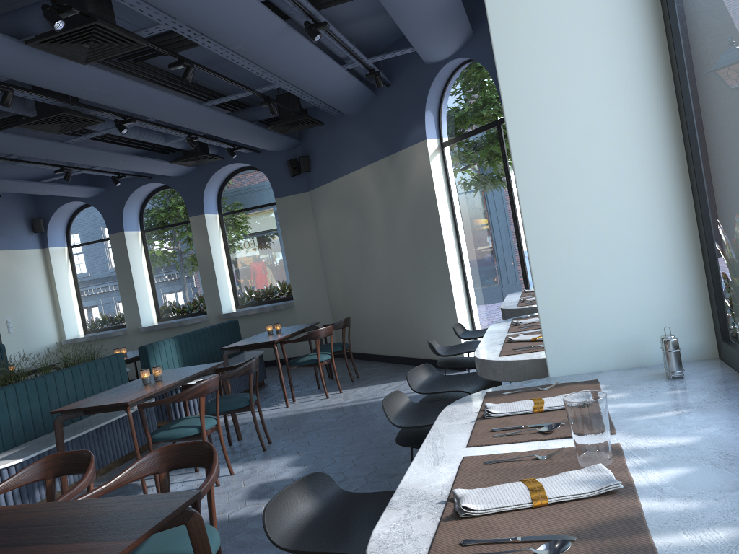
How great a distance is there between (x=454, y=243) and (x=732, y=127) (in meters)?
5.94

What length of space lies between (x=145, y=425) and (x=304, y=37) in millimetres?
3478

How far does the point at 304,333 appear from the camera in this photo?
10.4 metres

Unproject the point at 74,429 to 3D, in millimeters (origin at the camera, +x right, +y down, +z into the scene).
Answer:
(-2561, 1326, 5559)

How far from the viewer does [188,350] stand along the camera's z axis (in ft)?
25.8

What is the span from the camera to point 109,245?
1178cm

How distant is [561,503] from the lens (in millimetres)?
1055

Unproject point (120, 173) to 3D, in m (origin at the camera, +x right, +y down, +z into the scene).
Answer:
(-3.91, -1.63, 10.07)

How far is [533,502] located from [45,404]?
18.2 ft

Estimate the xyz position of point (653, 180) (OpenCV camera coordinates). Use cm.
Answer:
(82, -28, 186)

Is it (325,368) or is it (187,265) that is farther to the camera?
(187,265)

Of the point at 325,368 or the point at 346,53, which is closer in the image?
the point at 346,53

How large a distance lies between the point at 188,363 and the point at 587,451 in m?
7.17

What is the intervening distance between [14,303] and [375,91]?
7192mm

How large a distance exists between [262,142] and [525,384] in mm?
7868

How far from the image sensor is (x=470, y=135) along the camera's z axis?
688 centimetres

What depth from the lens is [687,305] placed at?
73.1 inches

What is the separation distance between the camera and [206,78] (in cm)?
759

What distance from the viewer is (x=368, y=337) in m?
9.25

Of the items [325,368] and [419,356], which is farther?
[325,368]

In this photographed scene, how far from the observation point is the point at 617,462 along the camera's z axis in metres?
1.18

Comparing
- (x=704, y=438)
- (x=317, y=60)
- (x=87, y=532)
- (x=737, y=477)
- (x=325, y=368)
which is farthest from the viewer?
(x=325, y=368)

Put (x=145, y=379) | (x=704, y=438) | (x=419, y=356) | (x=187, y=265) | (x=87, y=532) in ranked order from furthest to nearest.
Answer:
1. (x=187, y=265)
2. (x=419, y=356)
3. (x=145, y=379)
4. (x=87, y=532)
5. (x=704, y=438)
